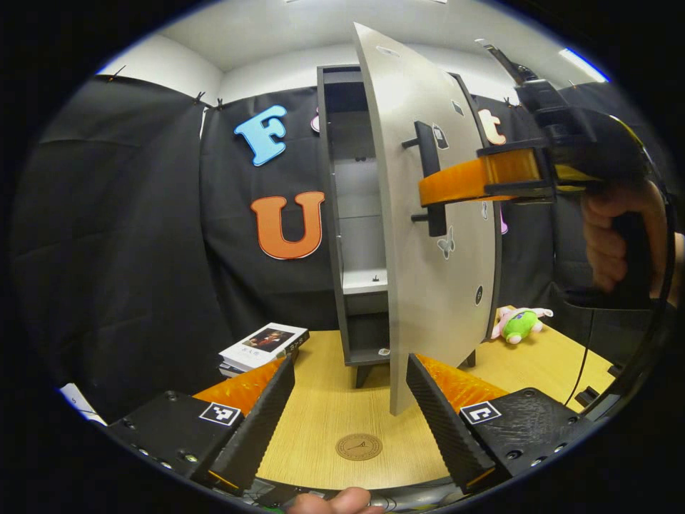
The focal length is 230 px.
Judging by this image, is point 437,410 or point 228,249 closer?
point 437,410

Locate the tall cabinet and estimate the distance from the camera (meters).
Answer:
(346, 213), 0.656 meters

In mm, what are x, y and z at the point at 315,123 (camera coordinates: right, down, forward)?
(-123, -653, 830)

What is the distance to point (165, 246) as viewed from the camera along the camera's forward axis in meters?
0.664

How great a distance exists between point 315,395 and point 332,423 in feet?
0.416

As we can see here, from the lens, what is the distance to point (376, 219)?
658mm

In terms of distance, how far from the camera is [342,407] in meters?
0.457

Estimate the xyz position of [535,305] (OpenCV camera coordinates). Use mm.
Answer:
(989, 279, 841)

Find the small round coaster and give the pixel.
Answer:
(358,447)

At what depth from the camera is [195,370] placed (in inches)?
27.08

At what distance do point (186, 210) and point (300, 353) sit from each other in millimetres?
772

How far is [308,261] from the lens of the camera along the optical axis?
34.21 inches

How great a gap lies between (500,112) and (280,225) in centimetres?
126.8

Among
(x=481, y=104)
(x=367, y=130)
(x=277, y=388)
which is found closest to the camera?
(x=277, y=388)

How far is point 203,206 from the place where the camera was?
2.741 ft

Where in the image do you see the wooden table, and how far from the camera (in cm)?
(336, 413), 43.6 cm

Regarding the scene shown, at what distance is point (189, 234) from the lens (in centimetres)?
76.7

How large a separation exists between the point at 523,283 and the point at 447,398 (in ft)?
3.746

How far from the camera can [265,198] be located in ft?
2.789

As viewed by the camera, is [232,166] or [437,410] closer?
[437,410]

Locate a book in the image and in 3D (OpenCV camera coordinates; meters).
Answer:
[263,343], at (-0.243, 0.295, 0.623)

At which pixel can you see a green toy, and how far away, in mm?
(521, 323), 541 mm
